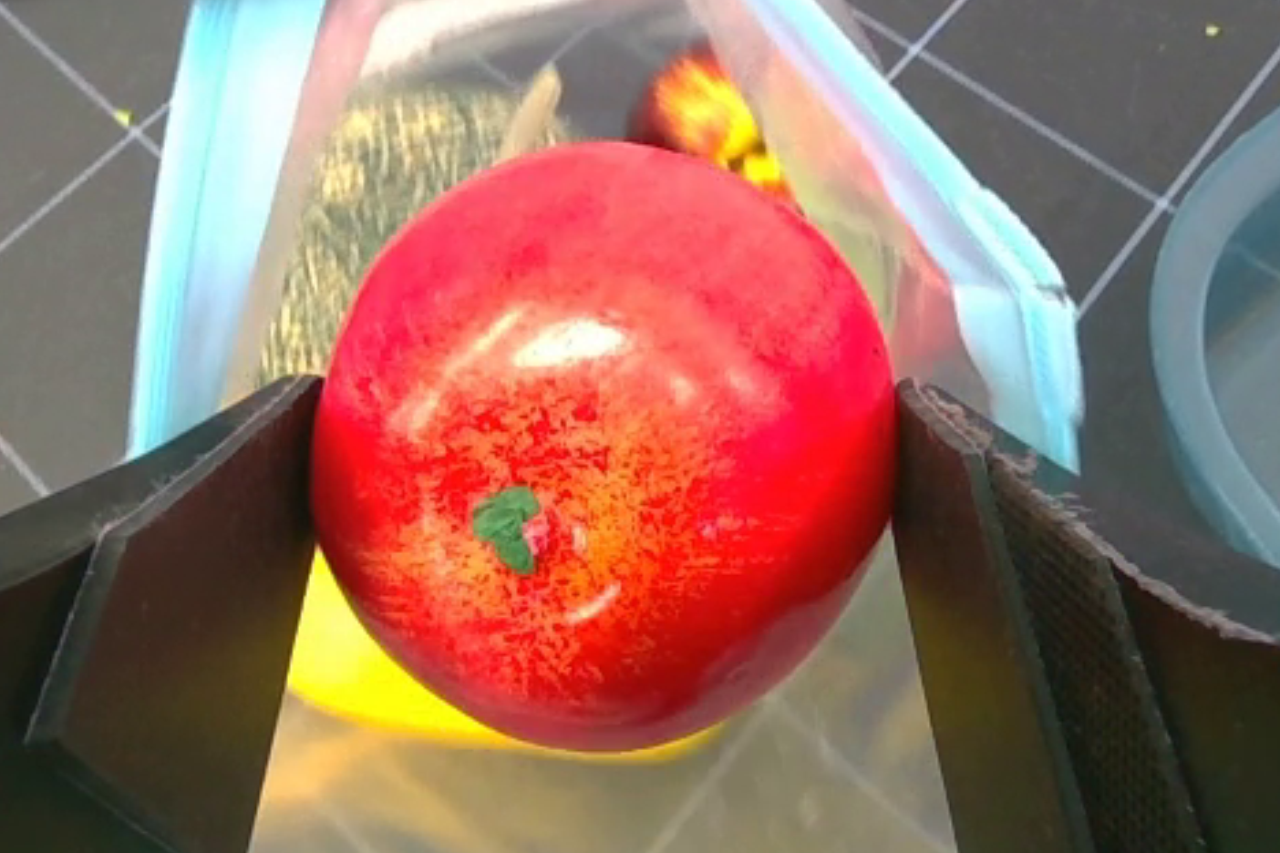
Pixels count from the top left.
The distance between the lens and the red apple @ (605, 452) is 0.110 m.
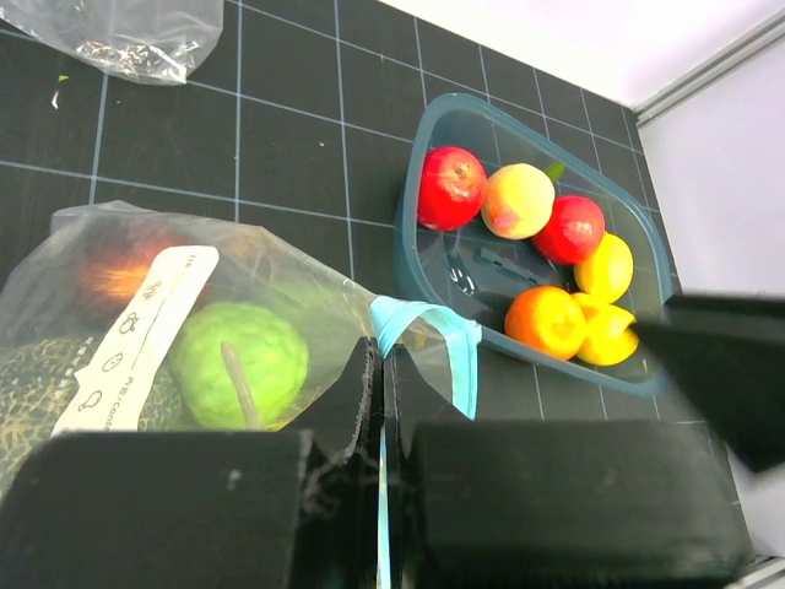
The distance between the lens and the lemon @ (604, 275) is 0.553 m.
